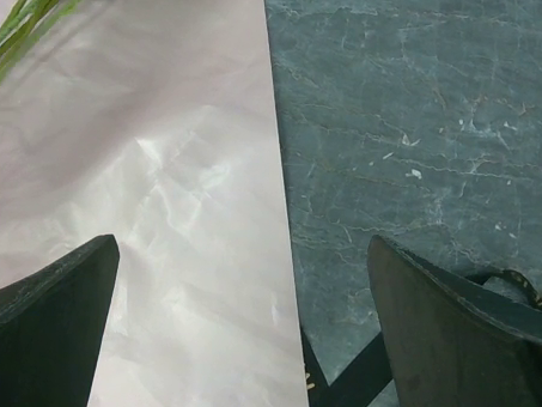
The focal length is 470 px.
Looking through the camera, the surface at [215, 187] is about 33.4 centimeters away.
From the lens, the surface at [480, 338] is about 8.2 centimeters away.
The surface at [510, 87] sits 34.4 centimeters from the camera.
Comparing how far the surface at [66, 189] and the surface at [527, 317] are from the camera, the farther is the surface at [66, 189].
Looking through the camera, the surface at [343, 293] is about 32.0 centimeters away.
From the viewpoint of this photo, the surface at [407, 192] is 33.2 centimeters away.
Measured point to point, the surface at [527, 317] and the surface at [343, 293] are 23.7 centimeters apart.
